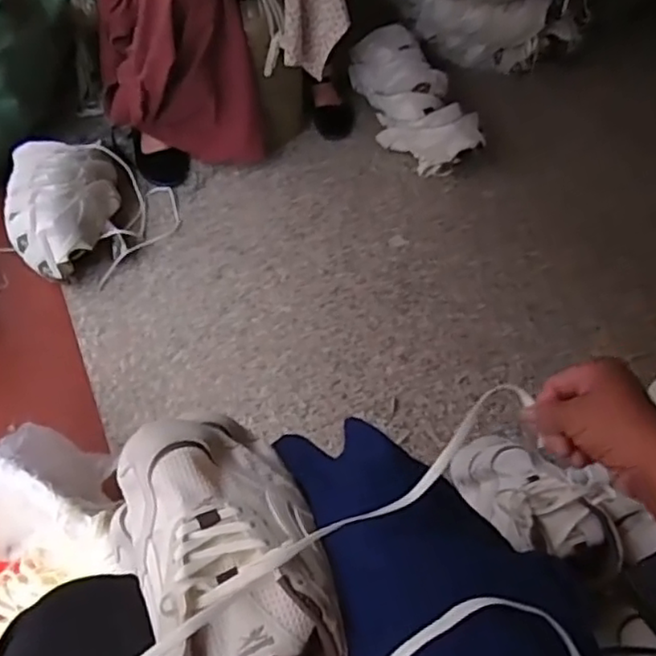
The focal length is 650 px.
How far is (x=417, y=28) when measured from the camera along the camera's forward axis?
162.6 centimetres

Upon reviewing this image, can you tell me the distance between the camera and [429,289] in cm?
120.4

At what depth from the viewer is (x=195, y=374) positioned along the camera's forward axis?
3.520 feet

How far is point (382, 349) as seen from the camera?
43.94 inches

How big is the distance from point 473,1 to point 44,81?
98.8cm

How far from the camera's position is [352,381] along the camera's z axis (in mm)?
1076

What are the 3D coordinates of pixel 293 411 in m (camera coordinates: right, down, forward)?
(-0.055, 0.134, 1.039)

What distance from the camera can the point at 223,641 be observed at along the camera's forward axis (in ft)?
1.374

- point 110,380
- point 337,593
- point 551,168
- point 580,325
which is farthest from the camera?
point 551,168

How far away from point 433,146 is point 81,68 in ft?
2.729

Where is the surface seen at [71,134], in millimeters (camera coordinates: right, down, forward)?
(-585, -441, 1474)

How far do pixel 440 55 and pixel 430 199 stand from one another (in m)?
0.525

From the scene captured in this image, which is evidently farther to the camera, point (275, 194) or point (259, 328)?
point (275, 194)

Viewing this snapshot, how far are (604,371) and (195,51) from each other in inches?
41.04

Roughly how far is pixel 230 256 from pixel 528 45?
959mm

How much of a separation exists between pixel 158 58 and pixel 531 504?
0.983 metres

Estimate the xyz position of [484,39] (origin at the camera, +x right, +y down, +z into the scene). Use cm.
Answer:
(38.7, -71.3, 160.0)

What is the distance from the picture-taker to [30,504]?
768 millimetres

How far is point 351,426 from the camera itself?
0.632 metres

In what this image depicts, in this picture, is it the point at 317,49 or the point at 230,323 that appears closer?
the point at 230,323

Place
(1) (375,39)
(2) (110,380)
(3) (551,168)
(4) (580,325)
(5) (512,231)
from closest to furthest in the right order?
(2) (110,380) < (4) (580,325) < (5) (512,231) < (1) (375,39) < (3) (551,168)

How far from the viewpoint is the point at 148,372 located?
106.7 cm
